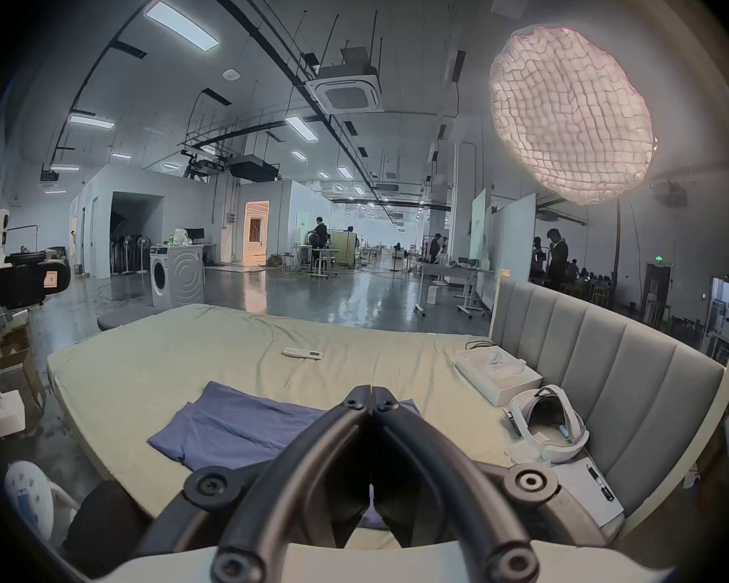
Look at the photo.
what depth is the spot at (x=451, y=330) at 268.5 centimetres
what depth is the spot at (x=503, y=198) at 551.4 centimetres
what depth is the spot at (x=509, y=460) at 36.9 centimetres
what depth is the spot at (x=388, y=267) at 704.6 centimetres
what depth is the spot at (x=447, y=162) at 634.7 centimetres
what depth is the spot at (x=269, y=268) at 681.3 centimetres
